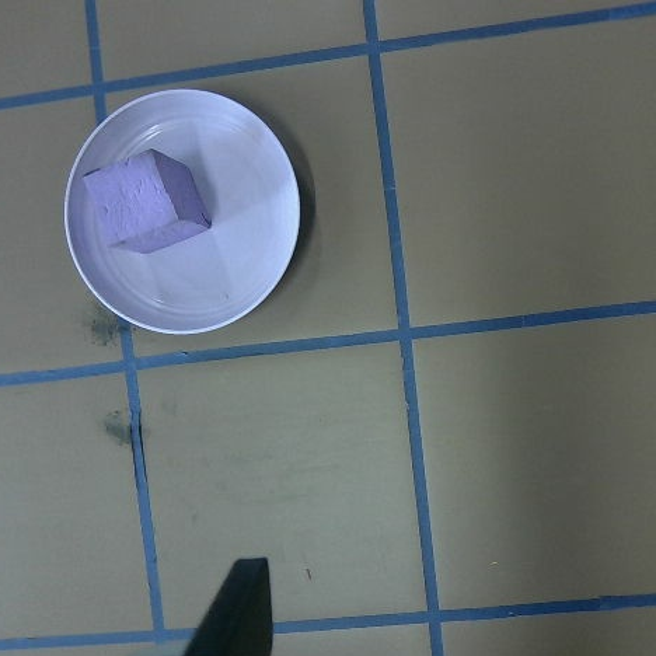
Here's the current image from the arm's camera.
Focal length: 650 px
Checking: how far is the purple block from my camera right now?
49.0 cm
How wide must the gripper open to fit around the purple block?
8.1 cm
